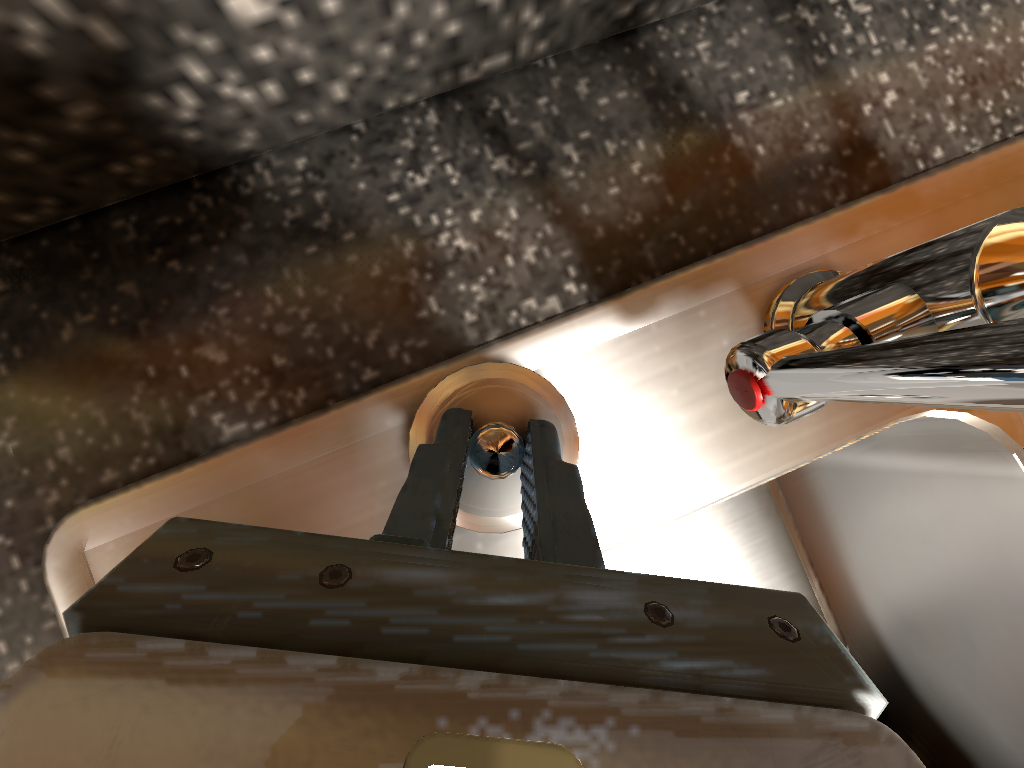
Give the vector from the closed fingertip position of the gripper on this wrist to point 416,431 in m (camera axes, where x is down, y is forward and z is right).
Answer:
(-0.002, 0.004, -0.031)

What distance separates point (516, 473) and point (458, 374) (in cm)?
4.5

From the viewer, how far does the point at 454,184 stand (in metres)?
0.184

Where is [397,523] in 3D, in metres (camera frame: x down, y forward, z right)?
(0.031, 0.095, -0.025)

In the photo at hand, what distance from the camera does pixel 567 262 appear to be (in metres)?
0.185

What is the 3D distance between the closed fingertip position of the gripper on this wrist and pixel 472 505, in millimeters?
28

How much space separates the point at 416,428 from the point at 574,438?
62mm

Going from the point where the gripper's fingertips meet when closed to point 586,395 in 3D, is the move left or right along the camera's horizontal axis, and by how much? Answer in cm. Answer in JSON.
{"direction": "right", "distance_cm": 3.7}

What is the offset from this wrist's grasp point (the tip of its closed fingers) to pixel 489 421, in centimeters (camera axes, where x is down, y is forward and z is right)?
(-0.6, 0.3, -0.3)

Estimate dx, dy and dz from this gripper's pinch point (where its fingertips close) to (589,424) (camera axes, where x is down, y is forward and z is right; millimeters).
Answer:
(-3, 16, 38)

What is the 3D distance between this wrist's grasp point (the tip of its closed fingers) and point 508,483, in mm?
19

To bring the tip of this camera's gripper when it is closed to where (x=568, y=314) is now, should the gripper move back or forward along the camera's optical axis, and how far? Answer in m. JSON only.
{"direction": "forward", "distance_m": 0.019}

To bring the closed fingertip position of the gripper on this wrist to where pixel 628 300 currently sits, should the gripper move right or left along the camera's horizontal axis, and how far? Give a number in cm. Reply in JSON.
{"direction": "right", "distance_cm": 5.5}

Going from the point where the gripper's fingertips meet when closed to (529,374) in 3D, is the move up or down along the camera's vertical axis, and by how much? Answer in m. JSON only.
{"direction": "up", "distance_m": 0.024}

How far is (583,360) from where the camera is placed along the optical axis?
0.180 m

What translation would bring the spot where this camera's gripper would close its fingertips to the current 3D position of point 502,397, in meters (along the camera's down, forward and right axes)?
(-0.015, 0.005, 0.002)

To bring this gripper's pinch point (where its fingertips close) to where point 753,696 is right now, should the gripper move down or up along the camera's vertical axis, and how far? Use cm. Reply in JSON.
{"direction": "down", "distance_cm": 2.3}

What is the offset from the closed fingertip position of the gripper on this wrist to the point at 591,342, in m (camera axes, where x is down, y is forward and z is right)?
(-0.038, 0.018, 0.039)

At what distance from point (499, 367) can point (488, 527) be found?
6.2cm

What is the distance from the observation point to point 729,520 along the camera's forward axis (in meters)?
0.354
